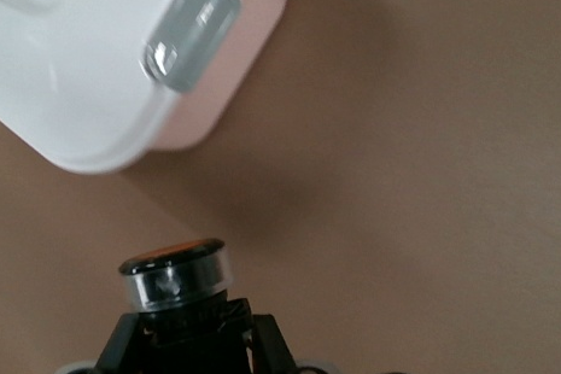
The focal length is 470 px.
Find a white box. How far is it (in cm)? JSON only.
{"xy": [69, 21], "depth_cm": 30.2}
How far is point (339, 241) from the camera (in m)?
0.385
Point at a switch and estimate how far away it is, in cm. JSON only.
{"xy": [179, 281], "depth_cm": 13.6}
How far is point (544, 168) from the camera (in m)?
0.335
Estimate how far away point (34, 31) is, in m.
0.313
